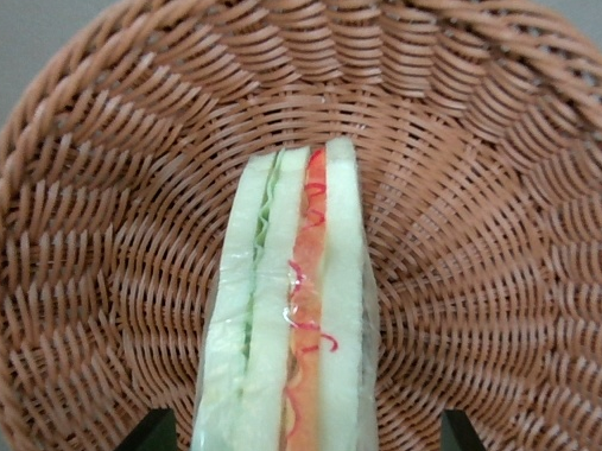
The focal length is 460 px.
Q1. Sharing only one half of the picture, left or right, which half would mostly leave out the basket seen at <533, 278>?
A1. Left.

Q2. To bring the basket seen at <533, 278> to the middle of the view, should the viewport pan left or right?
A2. Right.

